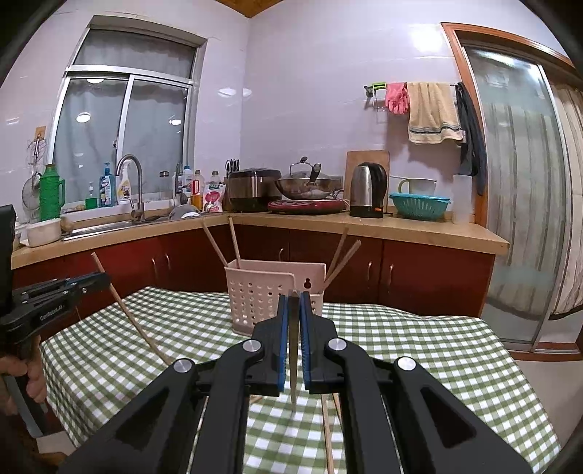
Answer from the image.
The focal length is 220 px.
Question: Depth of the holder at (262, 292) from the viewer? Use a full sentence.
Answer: The estimated depth of the holder at (262, 292) from the camera is 39.6 cm.

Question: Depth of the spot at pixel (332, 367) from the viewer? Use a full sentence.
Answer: The estimated depth of the spot at pixel (332, 367) from the camera is 6.8 cm.

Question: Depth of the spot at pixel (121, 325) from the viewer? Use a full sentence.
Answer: The estimated depth of the spot at pixel (121, 325) from the camera is 40.2 cm.

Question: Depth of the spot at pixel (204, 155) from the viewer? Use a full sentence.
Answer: The estimated depth of the spot at pixel (204, 155) from the camera is 147.4 cm.

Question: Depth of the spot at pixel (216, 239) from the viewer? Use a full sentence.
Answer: The estimated depth of the spot at pixel (216, 239) from the camera is 101.7 cm.

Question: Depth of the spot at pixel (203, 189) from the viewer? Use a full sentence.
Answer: The estimated depth of the spot at pixel (203, 189) from the camera is 130.1 cm.

